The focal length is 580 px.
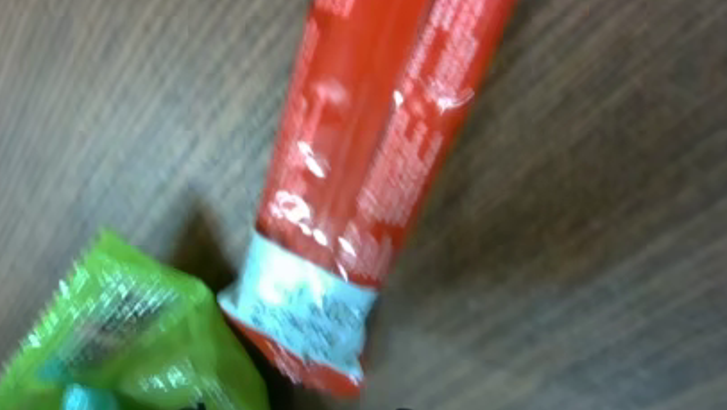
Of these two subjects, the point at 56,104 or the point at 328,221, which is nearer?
the point at 328,221

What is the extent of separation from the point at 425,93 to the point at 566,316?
4.8 cm

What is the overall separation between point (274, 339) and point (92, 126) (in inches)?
2.49

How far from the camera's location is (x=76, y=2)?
11.6cm

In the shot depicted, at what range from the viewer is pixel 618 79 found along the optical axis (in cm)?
9.3

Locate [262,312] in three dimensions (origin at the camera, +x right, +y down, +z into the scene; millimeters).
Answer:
(-20, 21, 110)

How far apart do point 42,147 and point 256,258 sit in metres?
0.07

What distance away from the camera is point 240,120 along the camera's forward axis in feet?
0.37

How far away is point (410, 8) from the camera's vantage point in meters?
0.09

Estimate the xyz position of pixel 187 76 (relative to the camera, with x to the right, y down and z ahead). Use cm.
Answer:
(-3.5, -2.6, 11.4)

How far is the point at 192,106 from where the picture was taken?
0.380ft

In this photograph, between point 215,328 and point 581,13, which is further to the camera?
point 215,328

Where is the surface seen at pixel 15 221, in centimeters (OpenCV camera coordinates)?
(-9.1, 0.4, 14.3)

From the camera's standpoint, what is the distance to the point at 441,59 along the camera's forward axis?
0.284 ft

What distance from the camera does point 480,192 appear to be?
0.10 m

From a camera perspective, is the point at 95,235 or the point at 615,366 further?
the point at 95,235

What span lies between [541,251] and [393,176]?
0.03 metres

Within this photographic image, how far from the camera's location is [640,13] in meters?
0.09

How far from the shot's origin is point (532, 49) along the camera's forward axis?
0.10 meters

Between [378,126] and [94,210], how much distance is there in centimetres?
8.0

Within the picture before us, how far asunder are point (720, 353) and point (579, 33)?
0.188 feet
